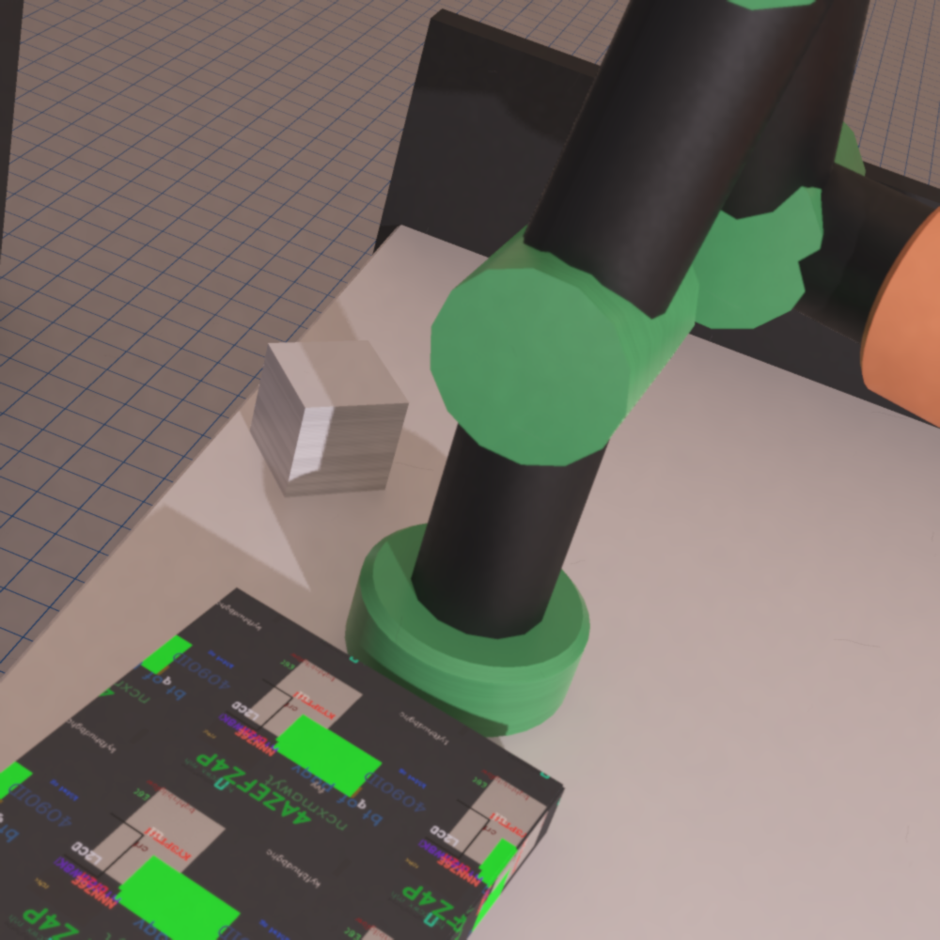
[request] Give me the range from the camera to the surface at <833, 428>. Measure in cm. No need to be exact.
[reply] 81
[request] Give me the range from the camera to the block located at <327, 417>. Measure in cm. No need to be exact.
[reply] 63
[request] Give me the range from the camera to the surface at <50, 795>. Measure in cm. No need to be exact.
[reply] 46
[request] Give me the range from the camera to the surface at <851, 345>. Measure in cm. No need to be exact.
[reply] 83
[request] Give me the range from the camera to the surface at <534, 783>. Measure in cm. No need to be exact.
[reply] 52
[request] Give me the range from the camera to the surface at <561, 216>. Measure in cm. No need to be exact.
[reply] 47
